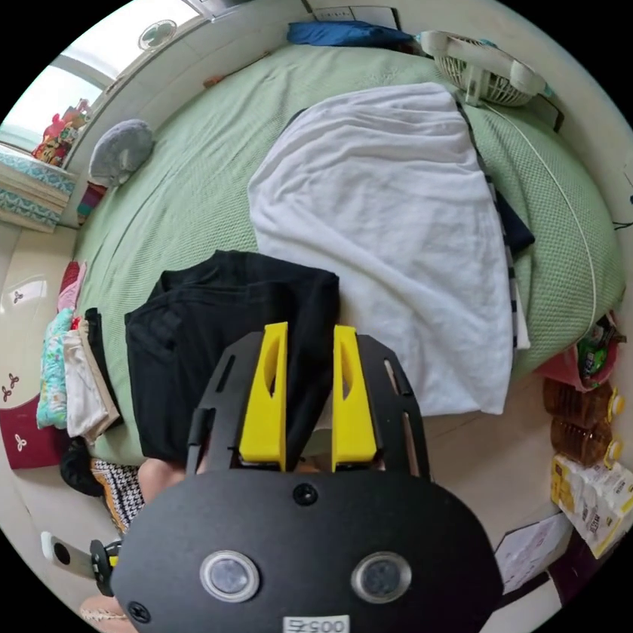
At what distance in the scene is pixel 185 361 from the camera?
28.2 centimetres

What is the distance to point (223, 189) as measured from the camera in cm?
31.6

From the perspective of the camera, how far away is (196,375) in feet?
0.89

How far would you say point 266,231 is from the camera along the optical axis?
0.23 metres

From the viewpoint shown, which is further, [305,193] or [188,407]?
[188,407]

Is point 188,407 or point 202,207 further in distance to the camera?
point 202,207

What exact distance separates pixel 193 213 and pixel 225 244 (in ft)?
0.47

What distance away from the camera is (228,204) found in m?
0.30

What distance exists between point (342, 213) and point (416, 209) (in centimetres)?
6.3

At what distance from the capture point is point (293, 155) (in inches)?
7.24

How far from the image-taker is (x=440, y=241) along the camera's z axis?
15.0cm

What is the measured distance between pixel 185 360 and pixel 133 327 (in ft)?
0.76

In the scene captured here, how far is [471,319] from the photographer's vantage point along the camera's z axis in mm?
150

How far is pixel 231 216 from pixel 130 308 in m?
0.36

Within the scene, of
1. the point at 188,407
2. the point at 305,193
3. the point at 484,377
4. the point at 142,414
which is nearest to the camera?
the point at 484,377

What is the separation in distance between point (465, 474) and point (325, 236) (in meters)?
0.84

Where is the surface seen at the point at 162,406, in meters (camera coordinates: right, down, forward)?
(-0.287, 0.161, 0.304)

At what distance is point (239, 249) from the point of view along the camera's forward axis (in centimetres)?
28.1

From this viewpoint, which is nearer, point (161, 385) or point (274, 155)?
point (274, 155)

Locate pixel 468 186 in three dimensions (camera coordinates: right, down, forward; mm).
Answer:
(135, -119, 140)

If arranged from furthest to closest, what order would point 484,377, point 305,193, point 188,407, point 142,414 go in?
point 142,414 → point 188,407 → point 305,193 → point 484,377

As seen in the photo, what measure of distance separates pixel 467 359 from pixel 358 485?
6.45 inches

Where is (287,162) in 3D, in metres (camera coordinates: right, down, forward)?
(-0.030, -0.163, 0.189)
